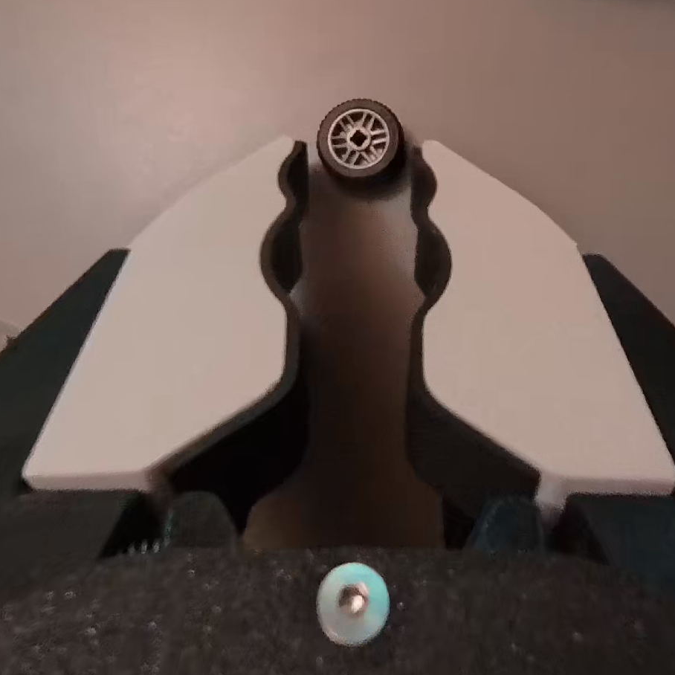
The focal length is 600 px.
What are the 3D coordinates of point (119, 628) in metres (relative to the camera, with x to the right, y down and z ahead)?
(-0.017, 0.022, 0.055)

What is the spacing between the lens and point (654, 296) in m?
0.134

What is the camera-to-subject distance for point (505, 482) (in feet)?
0.232

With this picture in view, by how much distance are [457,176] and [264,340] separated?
0.051 metres

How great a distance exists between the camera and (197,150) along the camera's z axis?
0.151 meters

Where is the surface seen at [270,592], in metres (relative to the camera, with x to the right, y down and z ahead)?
(-0.005, 0.020, 0.056)

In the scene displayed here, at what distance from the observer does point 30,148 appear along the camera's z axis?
0.158m

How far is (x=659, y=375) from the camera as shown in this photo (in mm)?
76

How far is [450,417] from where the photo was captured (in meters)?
0.072

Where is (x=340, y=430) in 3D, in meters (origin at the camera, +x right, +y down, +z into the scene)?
(0.001, 0.019, 0.147)

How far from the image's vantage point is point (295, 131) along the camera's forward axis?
0.146m

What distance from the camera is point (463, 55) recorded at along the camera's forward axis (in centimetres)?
13.8

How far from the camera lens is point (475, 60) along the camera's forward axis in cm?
13.8
